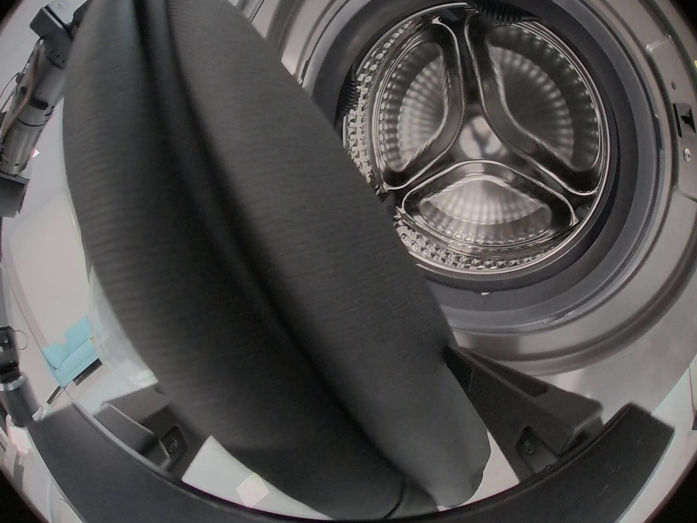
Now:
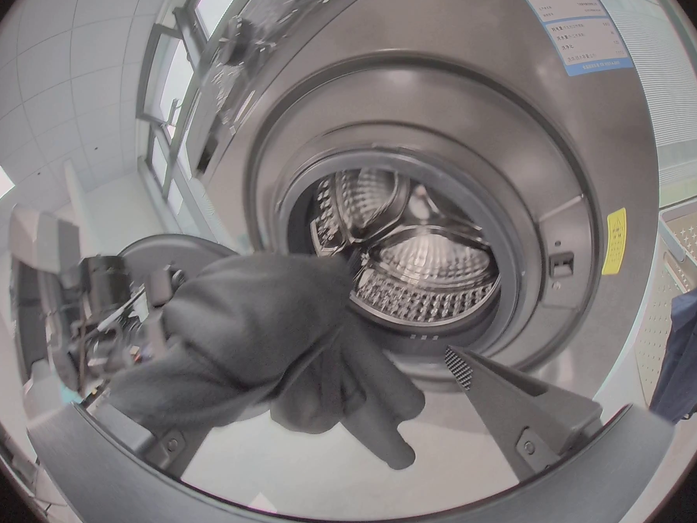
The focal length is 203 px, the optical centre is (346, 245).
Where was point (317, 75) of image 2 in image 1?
out of view
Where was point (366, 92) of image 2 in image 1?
out of view
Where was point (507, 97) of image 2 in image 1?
out of view
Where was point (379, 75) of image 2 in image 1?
out of view
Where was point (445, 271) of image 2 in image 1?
[498, 229]
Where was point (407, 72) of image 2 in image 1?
out of view
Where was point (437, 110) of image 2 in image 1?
out of view
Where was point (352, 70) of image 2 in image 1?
out of view
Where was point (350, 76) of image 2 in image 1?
out of view
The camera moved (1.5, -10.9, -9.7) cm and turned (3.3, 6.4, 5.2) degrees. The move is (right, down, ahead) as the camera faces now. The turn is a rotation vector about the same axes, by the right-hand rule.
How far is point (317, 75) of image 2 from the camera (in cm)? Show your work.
Same point in image 1: out of view, so can't triangulate
Estimated depth ≈ 13.9 cm
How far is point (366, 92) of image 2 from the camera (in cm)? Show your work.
Same point in image 1: out of view, so can't triangulate
Estimated depth ≈ 13.5 cm
